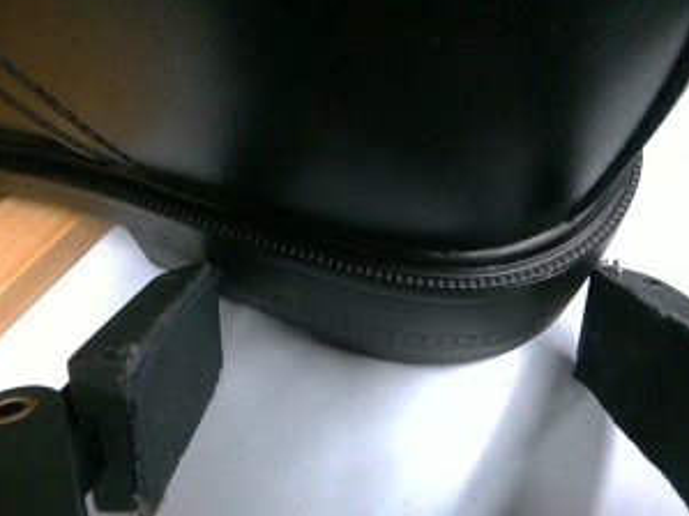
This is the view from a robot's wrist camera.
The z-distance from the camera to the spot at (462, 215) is eight centimetres.
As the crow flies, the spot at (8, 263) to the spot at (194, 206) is six centimetres.
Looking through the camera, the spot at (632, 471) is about ten centimetres away.
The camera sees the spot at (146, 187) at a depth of nine centimetres.
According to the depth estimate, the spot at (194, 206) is nine centimetres from the camera.
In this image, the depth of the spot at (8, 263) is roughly eleven centimetres.
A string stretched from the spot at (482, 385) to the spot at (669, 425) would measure four centimetres.
